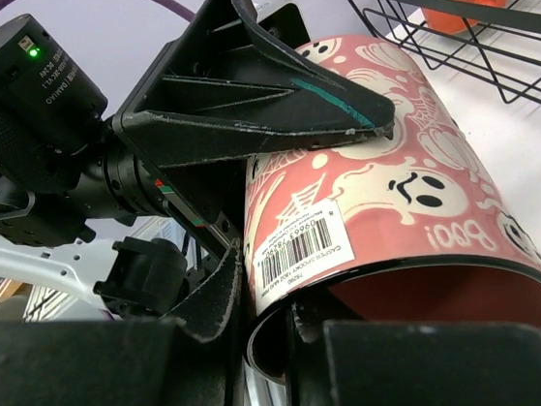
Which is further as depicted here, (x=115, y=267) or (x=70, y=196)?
(x=115, y=267)

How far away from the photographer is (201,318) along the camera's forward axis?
80mm

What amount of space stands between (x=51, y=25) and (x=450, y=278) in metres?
0.594

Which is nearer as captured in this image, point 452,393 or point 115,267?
point 452,393

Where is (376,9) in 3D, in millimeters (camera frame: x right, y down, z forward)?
(172, -313, 603)

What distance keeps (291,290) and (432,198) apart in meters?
0.041

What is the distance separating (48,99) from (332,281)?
6.46 inches

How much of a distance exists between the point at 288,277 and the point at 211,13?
0.401 feet

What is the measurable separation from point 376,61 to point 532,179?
264 millimetres

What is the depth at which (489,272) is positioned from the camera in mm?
127

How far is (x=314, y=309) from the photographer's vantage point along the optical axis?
8.5cm

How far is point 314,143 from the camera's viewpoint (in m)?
0.115

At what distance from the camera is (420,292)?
14.6cm

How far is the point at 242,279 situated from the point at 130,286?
295 millimetres

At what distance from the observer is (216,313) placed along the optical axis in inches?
3.25

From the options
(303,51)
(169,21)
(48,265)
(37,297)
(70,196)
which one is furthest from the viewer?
(37,297)

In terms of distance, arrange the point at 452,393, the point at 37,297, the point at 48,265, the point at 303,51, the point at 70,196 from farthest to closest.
the point at 37,297 → the point at 48,265 → the point at 70,196 → the point at 303,51 → the point at 452,393

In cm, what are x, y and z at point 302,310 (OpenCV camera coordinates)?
(0.7, 2.4, 8.4)

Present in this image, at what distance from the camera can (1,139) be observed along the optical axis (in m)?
0.180

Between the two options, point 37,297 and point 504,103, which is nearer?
point 504,103

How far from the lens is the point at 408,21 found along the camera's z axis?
1.858 feet

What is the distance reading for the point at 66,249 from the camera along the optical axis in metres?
0.377

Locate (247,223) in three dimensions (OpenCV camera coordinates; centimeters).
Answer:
(-0.8, 0.7, 12.7)
